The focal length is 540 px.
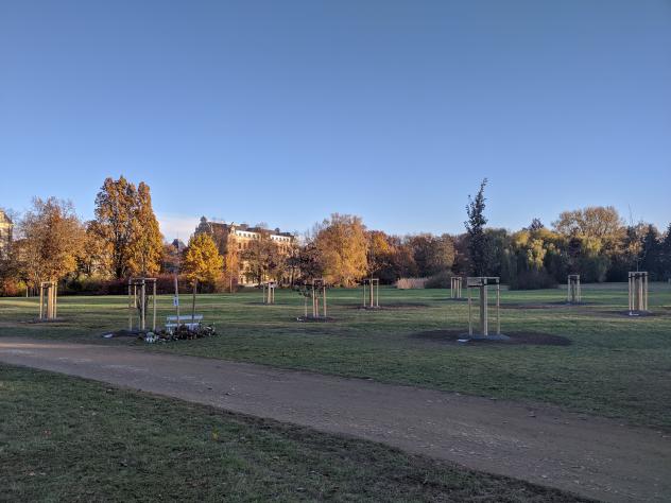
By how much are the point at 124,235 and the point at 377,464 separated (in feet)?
204

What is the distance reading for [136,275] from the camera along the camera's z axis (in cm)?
5903

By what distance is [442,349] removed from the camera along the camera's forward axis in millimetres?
13773

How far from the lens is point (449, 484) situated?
4641 mm

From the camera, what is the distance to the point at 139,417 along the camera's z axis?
6.81 meters

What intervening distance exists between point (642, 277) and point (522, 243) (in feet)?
139

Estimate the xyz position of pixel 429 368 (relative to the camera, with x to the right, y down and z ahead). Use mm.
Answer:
(1907, 2381, 10977)

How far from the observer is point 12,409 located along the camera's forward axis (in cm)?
714

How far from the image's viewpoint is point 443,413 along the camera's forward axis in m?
7.34

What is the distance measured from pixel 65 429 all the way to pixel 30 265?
1366 inches

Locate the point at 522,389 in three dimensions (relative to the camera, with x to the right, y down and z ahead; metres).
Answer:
(3.08, 2.27, 8.88)

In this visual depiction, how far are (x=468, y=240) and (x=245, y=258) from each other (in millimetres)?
60223

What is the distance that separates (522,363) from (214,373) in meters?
6.44

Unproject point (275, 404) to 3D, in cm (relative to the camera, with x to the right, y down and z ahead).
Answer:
(-87, 221, 780)

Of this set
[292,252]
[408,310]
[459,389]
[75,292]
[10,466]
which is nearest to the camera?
[10,466]

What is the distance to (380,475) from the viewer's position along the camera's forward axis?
4.82 m

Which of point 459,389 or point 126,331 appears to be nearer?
point 459,389

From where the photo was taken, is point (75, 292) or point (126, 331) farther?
point (75, 292)

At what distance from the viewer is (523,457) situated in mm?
5453

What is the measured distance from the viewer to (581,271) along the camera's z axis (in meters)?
68.7

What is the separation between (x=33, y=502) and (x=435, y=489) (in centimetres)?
317

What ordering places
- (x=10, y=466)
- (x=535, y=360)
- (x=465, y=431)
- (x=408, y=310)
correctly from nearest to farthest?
(x=10, y=466) → (x=465, y=431) → (x=535, y=360) → (x=408, y=310)

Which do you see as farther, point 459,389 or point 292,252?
point 292,252
